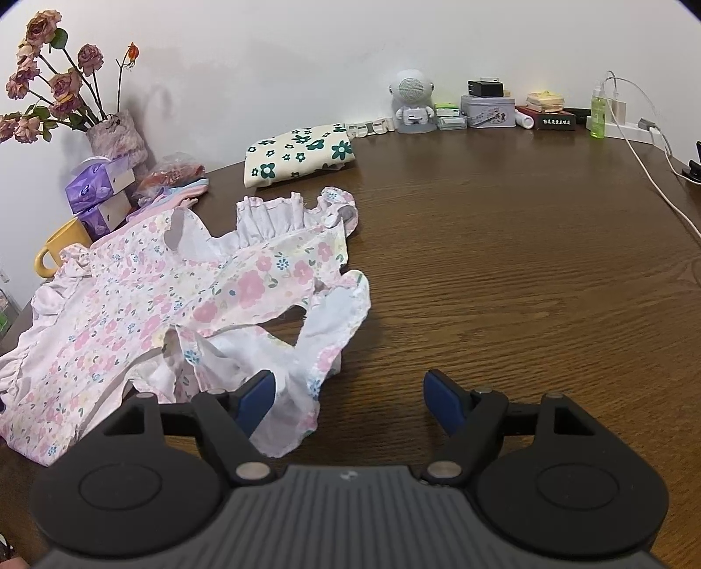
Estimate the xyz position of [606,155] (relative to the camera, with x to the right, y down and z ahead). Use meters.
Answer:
(0.434, -0.241, 0.388)

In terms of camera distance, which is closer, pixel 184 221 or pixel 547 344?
pixel 547 344

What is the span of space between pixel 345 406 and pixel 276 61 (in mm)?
686

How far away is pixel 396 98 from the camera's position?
559 mm

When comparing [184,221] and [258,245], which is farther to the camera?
[184,221]

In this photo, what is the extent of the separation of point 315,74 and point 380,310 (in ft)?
1.94

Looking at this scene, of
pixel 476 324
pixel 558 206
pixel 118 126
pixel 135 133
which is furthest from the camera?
pixel 135 133

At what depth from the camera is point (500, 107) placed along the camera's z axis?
523mm

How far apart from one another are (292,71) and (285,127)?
13.3 cm

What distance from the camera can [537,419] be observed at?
0.07m

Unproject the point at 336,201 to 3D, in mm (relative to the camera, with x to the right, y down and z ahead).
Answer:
(-14, -96, 319)

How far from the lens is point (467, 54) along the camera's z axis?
0.52 metres

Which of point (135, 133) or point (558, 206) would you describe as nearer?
point (558, 206)

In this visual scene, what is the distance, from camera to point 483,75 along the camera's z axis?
543mm

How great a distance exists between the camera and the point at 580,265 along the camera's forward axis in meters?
0.22

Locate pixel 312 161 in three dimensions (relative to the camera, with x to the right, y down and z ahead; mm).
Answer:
(-55, -196, 443)

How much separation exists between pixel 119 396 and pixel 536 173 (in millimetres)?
495

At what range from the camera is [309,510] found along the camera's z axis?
0.152 ft

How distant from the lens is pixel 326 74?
0.57 metres

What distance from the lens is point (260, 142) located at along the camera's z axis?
0.48m

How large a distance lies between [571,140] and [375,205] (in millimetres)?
438

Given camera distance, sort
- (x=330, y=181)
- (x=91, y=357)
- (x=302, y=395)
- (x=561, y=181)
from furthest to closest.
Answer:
(x=330, y=181) > (x=561, y=181) > (x=91, y=357) > (x=302, y=395)

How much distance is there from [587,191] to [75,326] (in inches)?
25.52
